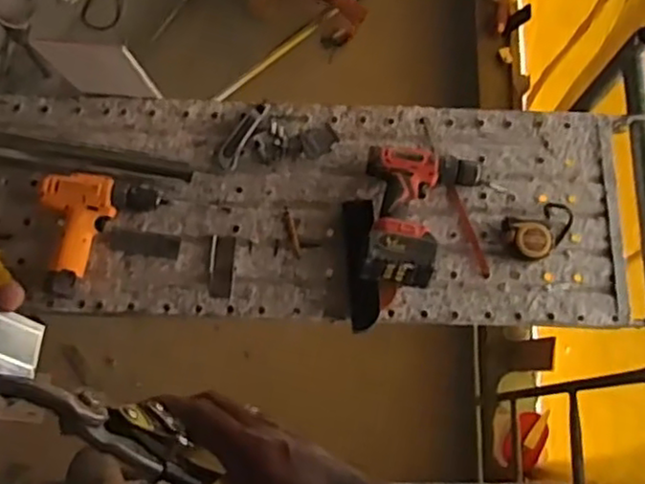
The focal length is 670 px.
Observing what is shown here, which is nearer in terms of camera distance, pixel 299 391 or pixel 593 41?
pixel 593 41

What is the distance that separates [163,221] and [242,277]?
16.7cm

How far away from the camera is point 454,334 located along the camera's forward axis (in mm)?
2357

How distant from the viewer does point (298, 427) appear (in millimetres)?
2722

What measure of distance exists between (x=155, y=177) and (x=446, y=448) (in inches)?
64.91

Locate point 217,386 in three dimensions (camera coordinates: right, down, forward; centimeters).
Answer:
(-43.8, 60.5, 280.6)

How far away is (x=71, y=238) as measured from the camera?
1060mm

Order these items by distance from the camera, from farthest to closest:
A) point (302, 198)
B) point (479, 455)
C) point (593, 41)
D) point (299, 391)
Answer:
1. point (299, 391)
2. point (479, 455)
3. point (593, 41)
4. point (302, 198)

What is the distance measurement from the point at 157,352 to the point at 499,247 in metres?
2.018

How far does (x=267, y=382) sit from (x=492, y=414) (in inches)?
35.63

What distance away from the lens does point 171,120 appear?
1.187 metres

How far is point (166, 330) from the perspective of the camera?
2.813 metres

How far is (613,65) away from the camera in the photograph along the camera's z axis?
1.333 m

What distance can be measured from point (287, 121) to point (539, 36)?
1.840m

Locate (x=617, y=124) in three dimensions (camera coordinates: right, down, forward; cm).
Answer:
(53.9, -21.4, 122.8)

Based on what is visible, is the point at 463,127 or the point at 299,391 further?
the point at 299,391

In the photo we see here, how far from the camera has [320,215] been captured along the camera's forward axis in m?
1.136

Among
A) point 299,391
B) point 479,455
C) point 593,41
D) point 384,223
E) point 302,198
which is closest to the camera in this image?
point 384,223

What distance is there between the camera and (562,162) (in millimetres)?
1177

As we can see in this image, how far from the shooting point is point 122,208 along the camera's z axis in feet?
3.638

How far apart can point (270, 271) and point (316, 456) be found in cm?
71.5

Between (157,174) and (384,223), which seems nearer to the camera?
(384,223)

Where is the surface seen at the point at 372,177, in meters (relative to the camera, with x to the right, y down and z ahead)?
(0.087, -0.111, 1.158)
